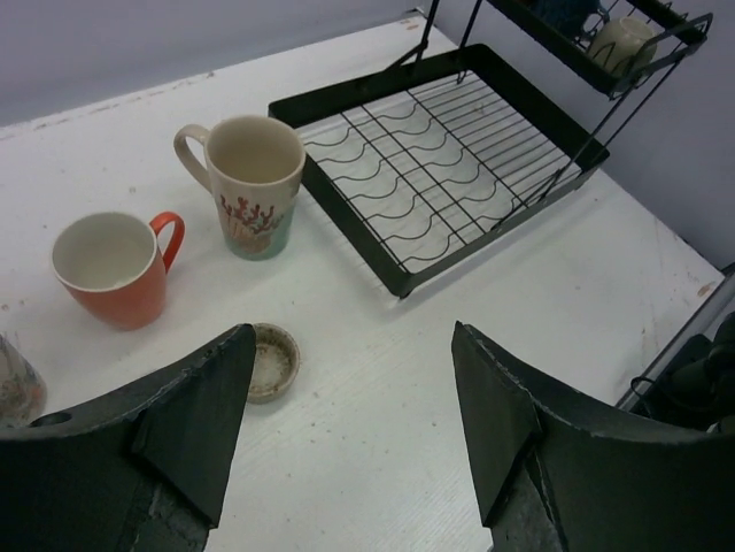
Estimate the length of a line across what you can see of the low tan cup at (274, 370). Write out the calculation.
True size ≈ 6.8 cm
Endpoints: (272, 399), (278, 327)
Size in pixels = √((278 − 272)² + (399 − 327)²) = 72 px
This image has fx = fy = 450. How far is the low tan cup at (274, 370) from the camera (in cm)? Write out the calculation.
Depth = focal length × true size ÷ size in pixels = 450 × 6.8 ÷ 72 = 42.5 cm
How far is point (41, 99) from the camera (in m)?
0.57
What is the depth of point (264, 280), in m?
0.50
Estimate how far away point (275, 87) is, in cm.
66.7
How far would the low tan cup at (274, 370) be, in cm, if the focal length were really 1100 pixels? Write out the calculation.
Depth = focal length × true size ÷ size in pixels = 1100 × 6.8 ÷ 72 = 103.9 cm
